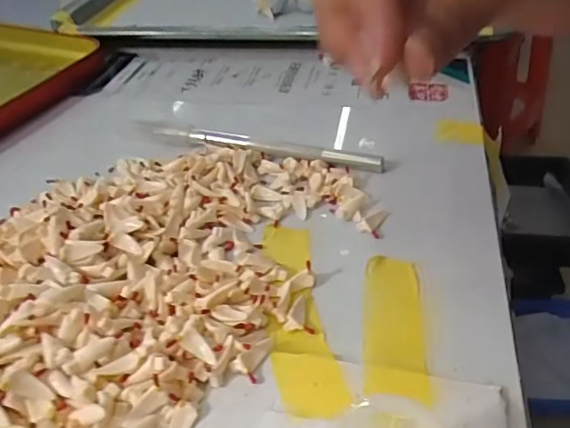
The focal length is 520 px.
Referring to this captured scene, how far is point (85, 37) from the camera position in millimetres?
380

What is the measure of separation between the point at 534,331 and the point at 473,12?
103.5 centimetres

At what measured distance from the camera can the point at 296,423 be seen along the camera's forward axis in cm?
15.1

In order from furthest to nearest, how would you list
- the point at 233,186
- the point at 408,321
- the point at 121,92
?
the point at 121,92 → the point at 233,186 → the point at 408,321

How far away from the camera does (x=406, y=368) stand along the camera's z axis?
165 mm

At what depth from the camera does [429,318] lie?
0.18 m

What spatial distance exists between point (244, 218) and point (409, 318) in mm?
83

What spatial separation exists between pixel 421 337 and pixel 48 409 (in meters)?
0.12

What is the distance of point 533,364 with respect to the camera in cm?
101.2

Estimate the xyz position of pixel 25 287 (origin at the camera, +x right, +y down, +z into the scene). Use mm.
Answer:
(-91, 26, 187)

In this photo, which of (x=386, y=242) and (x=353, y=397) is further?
(x=386, y=242)

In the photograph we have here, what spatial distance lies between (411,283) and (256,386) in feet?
0.23

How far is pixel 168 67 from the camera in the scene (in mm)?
368

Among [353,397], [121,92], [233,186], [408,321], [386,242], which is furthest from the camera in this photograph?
[121,92]

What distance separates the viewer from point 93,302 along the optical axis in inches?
7.28

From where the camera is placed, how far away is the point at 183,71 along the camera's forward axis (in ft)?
1.18

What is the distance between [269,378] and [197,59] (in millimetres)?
266

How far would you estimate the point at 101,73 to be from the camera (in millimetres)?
365

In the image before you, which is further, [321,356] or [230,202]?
[230,202]

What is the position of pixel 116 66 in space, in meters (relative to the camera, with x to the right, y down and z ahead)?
(-0.119, -0.104, 0.376)

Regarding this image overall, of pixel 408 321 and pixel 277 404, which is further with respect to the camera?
pixel 408 321

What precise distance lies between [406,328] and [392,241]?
0.145 feet

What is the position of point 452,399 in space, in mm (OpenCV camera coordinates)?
(50, 55, 155)
